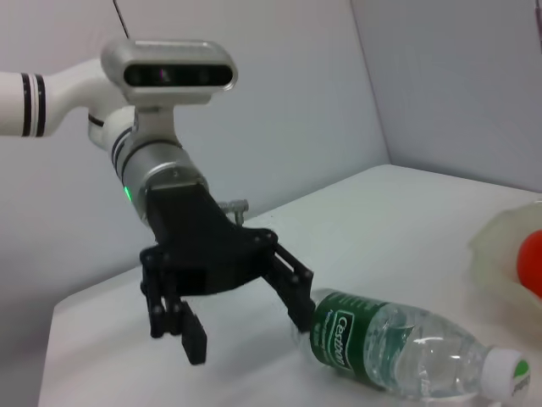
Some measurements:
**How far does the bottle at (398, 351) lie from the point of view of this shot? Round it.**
That's 35 cm.

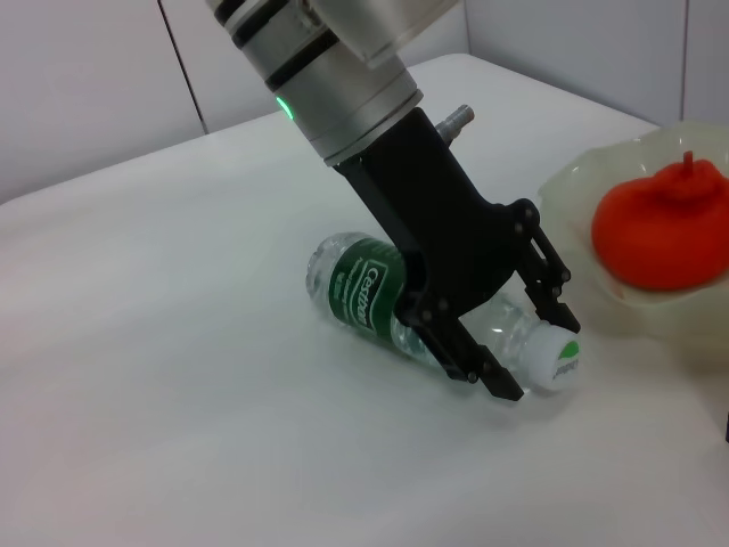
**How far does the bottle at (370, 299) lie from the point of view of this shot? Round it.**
That's 41 cm.

